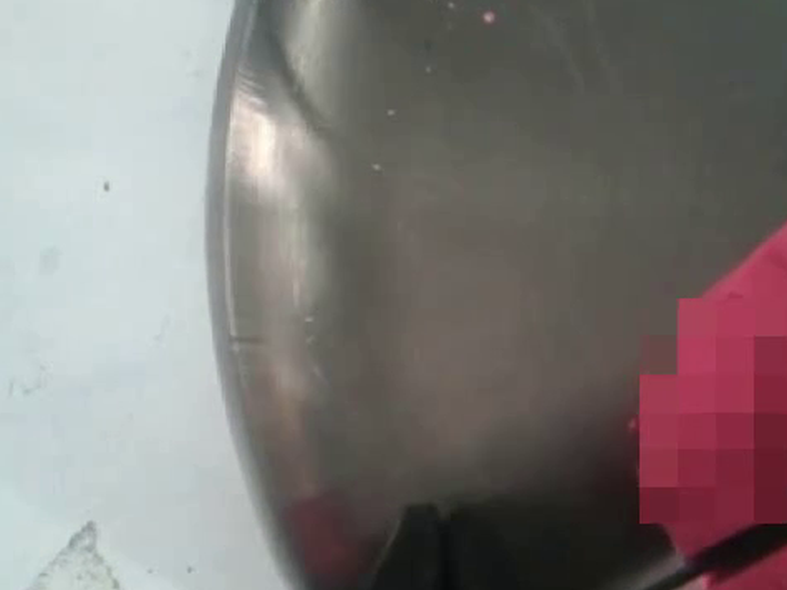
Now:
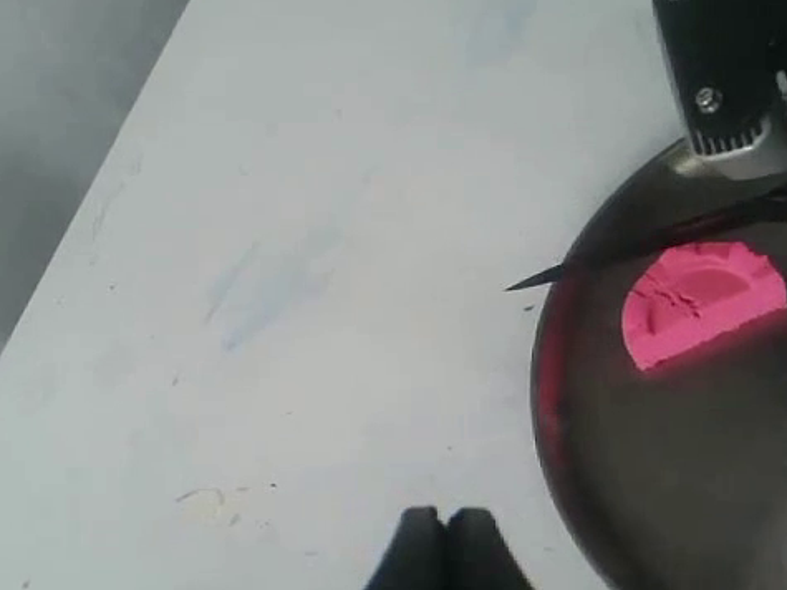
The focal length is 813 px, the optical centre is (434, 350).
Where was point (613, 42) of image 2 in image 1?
out of view
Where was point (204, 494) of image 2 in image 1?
out of view
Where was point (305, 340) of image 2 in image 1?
out of view
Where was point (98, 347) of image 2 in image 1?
out of view
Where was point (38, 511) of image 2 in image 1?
out of view
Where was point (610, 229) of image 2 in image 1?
out of view
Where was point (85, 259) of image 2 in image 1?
out of view
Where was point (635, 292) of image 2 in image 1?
out of view
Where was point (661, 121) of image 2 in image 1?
out of view
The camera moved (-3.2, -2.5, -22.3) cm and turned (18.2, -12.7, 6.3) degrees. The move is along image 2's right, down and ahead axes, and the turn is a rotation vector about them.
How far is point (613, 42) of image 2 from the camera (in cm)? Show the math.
Match in image 1: out of view, so can't triangulate
Depth ≈ 45.1 cm
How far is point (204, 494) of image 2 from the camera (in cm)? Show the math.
Match in image 1: out of view, so can't triangulate
Depth ≈ 43.6 cm
